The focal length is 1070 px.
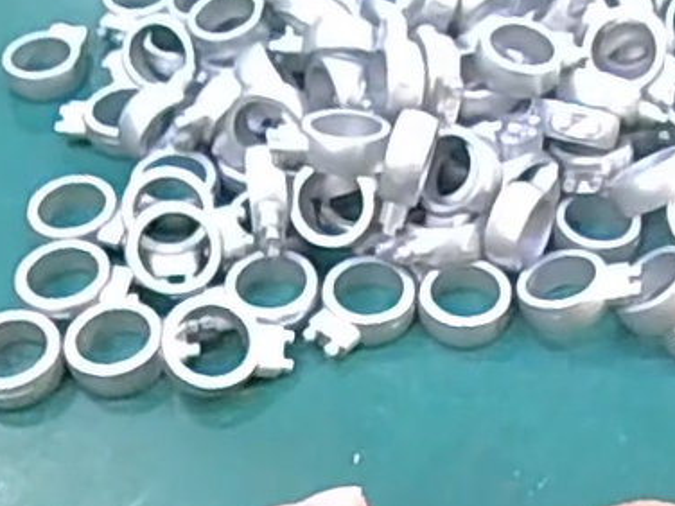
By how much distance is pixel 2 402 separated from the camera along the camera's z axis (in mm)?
291

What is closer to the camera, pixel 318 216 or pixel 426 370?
pixel 426 370

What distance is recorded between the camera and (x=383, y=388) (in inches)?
11.32

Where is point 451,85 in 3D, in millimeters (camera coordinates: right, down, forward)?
(33, -49, 312)

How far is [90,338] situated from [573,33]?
6.63 inches

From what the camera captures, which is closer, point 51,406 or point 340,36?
point 51,406

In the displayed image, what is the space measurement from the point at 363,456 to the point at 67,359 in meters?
0.08

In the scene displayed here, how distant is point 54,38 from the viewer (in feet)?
1.27

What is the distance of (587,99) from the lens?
1.059ft

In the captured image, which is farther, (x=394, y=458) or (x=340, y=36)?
(x=340, y=36)

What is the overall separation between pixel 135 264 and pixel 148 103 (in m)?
0.06

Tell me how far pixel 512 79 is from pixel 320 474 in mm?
128

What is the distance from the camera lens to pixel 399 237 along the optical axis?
0.988 feet

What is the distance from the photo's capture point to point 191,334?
0.30 metres

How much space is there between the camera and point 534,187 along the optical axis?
0.994 feet

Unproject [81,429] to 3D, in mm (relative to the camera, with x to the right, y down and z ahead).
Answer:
(-66, 46, 287)

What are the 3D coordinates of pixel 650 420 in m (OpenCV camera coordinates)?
(0.082, 0.044, 0.273)

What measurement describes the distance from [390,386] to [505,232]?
5.3 centimetres

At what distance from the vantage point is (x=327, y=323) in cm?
29.5

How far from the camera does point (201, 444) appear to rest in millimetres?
282

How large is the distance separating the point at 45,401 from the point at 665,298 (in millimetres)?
167
